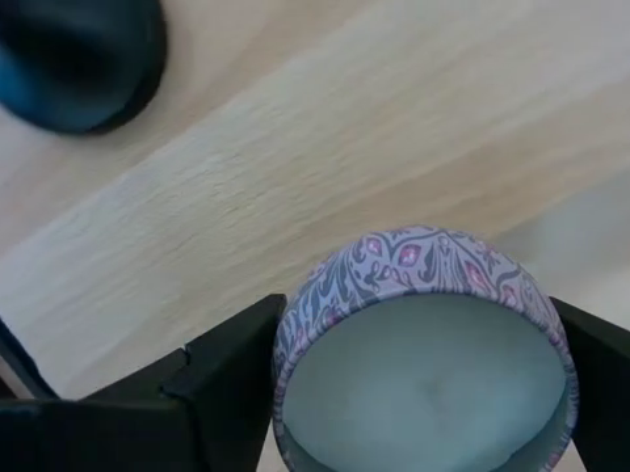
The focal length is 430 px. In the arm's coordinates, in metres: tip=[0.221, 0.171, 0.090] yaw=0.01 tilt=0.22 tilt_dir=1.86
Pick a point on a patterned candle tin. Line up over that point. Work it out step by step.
Patterned candle tin: pixel (424, 353)
Where the gripper would land: (413, 313)
Error right in the image ≈ 0.002 m
Error up in the image ≈ 0.002 m
Image right, in the arm's axes = (cos(yaw), sin(yaw)) = (cos(0.01), sin(0.01)) = (1.000, 0.010)
Image up, in the arm's axes = (-sin(yaw), cos(yaw)) = (-0.010, 1.000)
Move = error right * image right + error up * image up = 0.002 * (1.000, 0.010) + 0.002 * (-0.010, 1.000) = (0.002, 0.002) m
Target = tip + move = (0.221, 0.171) + (0.002, 0.002) = (0.223, 0.173) m
Distance to move = sqrt(0.002^2 + 0.002^2) = 0.003 m
Lined up before moving (within 0.02 m)? 0.003 < 0.02, so yes
